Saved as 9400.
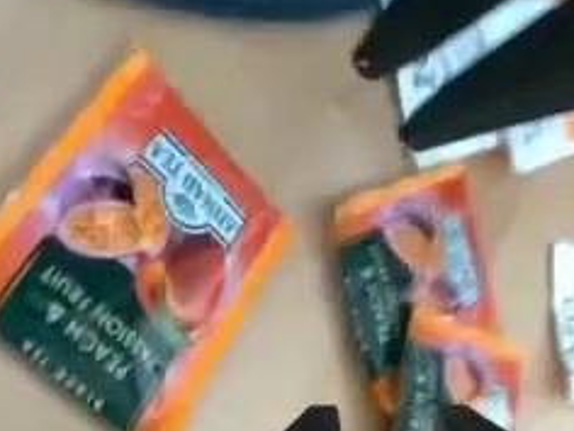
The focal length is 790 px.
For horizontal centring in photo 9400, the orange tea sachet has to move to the right.
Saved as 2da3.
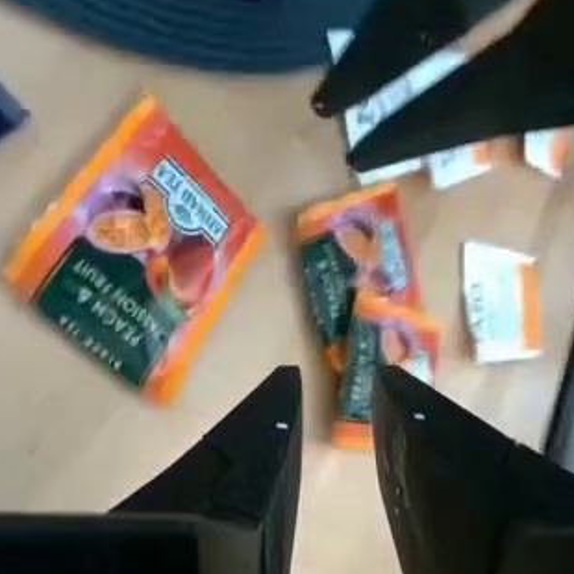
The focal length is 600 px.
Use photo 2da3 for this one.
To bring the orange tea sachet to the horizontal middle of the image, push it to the right.
